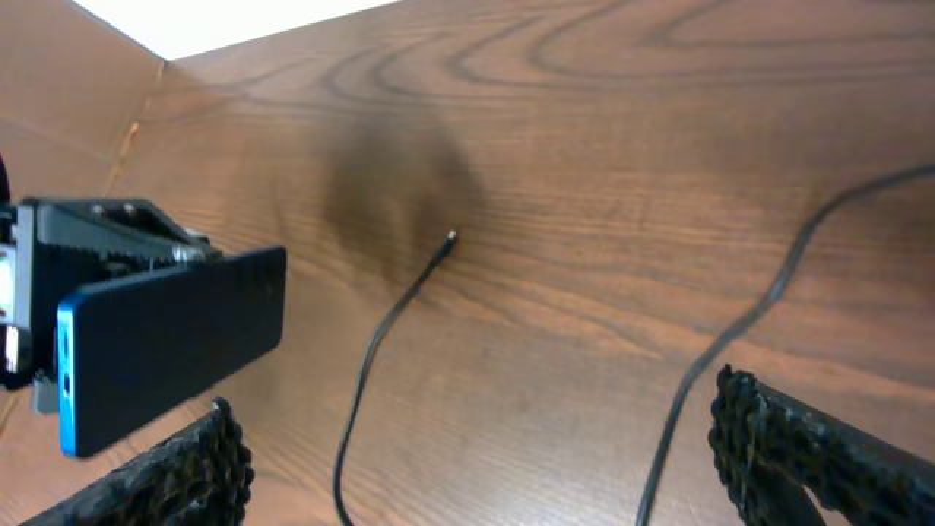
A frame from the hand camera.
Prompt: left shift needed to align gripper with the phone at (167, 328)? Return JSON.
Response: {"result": true}

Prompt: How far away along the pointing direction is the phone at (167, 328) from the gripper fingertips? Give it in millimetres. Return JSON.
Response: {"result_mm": 120}

